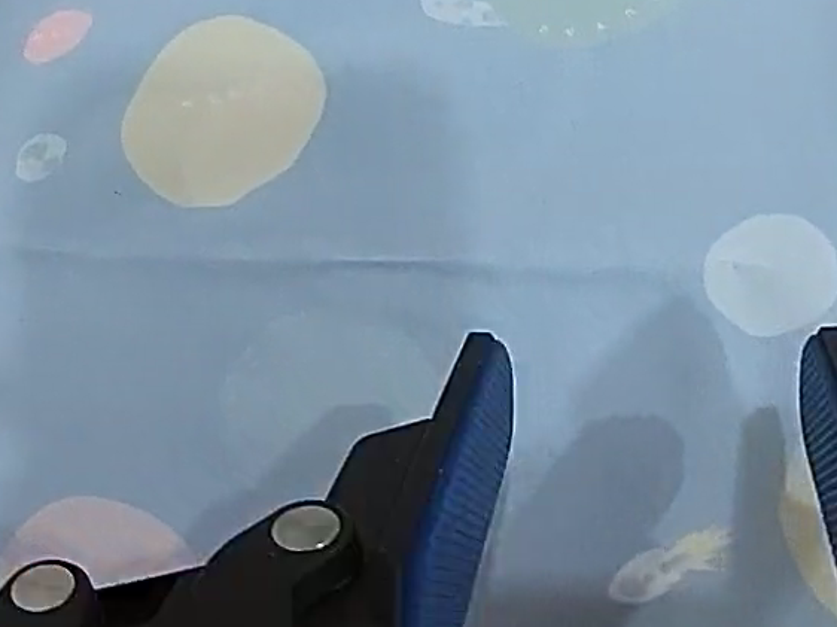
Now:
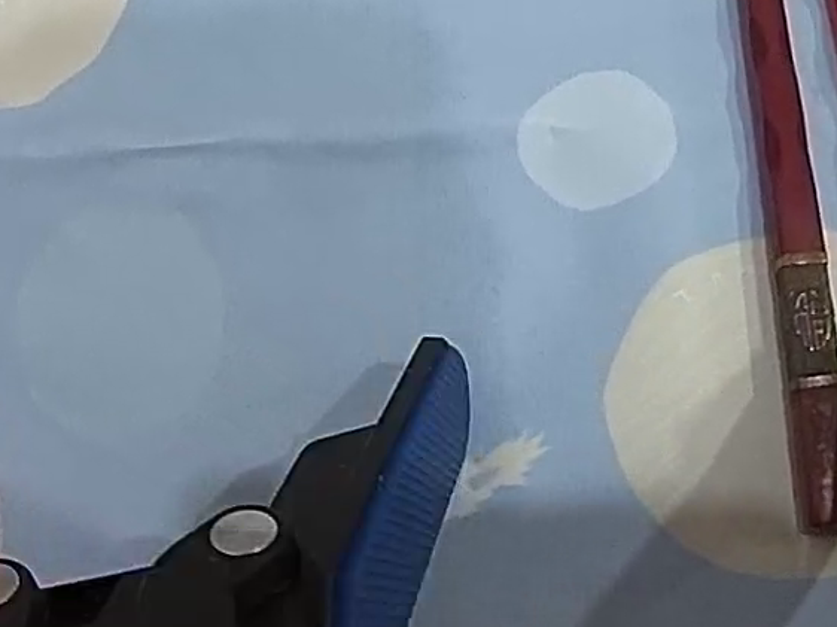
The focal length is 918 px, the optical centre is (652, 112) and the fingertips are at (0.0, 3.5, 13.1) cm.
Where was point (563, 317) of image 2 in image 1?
[745, 429]
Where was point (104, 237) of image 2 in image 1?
[310, 344]
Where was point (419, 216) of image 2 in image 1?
[615, 340]
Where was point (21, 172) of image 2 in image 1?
[214, 271]
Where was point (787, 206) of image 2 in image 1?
out of view
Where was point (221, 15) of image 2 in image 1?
[419, 139]
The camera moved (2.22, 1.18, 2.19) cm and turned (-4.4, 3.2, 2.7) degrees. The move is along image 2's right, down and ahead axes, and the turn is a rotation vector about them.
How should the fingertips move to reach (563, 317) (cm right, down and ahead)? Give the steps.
In image 1: (745, 429)
Lens distortion: small
Corrected for the turn = (745, 429) rotated by (4.4, -3.2, -2.7) degrees = (705, 347)
Parallax in x = 705 - 563 = 142 px
Pixels from centre = 705 - 652 = 53 px
Depth = (focal length × move right - pixels from centre × move ahead) / parallax = (918 × 2.22 - 53 × 2.19) / 142 = (2037.96 - 116.07) / 142 = 1921.89 / 142 = 13.5 cm
Right of the camera = (x - centre x) × depth / focal length = (563 - 652) × 13.5 / 918 = -1.3 cm
Down from the camera = (y - centre y) × depth / focal length = (317 - 112) × 13.5 / 918 = 3.0 cm
Offset = (right, down, depth) - fingertips = (-1.3, 3.0, 13.5) - (0.0, 3.5, 13.1) = (-1.3, -0.5, 0.4) cm
Would closing now pinch that exact spot? maybe
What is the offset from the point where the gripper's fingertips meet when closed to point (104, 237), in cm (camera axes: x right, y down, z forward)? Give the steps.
In image 1: (310, 344)
Lens distortion: too large to triangulate
Estimated depth ≈ 13.1 cm
Right of the camera ≈ -9.0 cm
Down from the camera ≈ 2.1 cm
Offset = (right, down, depth) - fingertips = (-9.0, 2.1, 13.1) - (0.0, 3.5, 13.1) = (-9.0, -1.4, 0.0) cm
Would closing now pinch that exact spot? no
